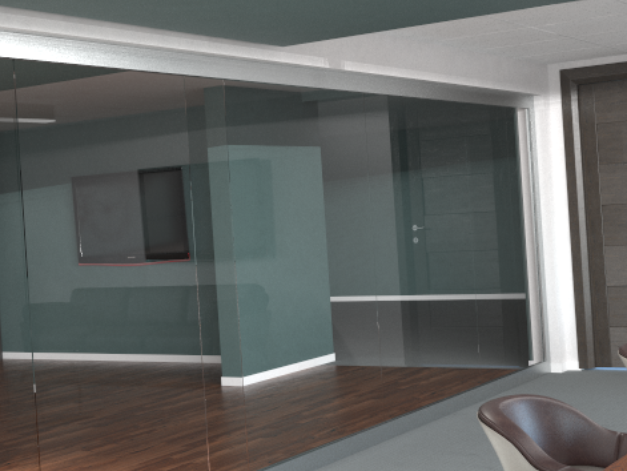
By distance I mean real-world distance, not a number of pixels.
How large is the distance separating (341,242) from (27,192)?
2204 millimetres

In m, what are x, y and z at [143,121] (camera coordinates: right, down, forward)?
(-0.70, -0.47, 4.81)

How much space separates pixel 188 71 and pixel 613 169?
419 centimetres

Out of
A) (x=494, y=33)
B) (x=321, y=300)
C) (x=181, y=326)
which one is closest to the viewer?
(x=181, y=326)

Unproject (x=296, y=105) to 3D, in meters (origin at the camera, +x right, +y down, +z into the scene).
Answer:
(-0.09, -0.64, 5.80)

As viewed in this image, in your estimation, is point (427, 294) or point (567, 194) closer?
point (427, 294)

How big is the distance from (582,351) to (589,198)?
3.57 ft

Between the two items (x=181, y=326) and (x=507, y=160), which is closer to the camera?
(x=181, y=326)

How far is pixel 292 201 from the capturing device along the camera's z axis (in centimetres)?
573

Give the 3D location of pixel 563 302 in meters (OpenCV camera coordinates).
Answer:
(1.79, 0.48, 8.50)

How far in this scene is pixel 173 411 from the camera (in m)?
4.90

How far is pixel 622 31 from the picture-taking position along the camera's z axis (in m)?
6.94

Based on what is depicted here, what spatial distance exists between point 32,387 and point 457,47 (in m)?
3.86

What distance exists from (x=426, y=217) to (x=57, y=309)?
3066mm

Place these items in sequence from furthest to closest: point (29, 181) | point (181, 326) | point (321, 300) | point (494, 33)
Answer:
point (494, 33)
point (321, 300)
point (181, 326)
point (29, 181)

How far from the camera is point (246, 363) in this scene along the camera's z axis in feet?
17.6

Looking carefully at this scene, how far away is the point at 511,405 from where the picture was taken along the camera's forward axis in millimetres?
2972

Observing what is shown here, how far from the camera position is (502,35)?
22.2ft

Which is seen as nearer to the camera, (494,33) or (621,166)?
(494,33)

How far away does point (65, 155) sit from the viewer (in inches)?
174

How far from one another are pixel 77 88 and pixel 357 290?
2234 millimetres

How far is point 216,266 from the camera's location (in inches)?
204

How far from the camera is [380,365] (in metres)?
6.39
